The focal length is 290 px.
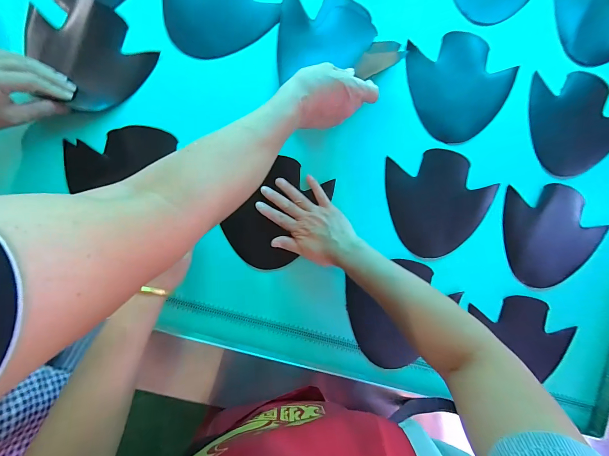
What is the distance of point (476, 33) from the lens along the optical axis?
0.500 meters

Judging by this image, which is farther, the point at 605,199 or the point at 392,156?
the point at 605,199

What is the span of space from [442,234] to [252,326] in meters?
0.362

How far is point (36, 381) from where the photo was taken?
369 mm

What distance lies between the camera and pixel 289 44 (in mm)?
470

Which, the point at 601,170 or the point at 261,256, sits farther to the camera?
the point at 601,170

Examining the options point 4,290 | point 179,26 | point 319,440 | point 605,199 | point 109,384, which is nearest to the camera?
point 4,290

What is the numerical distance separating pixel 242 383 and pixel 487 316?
0.451 meters

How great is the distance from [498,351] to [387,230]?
0.233 meters

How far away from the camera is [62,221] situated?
150 mm

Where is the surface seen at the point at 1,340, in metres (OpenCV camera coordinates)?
(-0.129, 0.048, 0.123)

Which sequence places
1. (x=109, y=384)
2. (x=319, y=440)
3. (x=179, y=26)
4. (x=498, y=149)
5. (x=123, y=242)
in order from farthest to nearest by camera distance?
(x=498, y=149) → (x=179, y=26) → (x=109, y=384) → (x=319, y=440) → (x=123, y=242)

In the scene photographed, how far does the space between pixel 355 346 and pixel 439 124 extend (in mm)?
416

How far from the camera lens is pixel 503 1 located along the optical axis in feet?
1.681

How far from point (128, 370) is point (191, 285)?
141 mm

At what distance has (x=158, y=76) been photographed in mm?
455

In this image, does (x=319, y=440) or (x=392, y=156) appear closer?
(x=319, y=440)

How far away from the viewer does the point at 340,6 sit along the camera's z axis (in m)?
0.478

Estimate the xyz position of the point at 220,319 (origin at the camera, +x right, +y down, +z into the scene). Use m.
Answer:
(-0.135, 0.148, 0.467)

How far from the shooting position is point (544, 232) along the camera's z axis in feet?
1.722

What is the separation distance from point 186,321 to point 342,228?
28.0 centimetres

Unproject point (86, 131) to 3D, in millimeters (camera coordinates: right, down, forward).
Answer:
(-343, -152, 447)

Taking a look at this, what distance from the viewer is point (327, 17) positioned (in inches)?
18.59
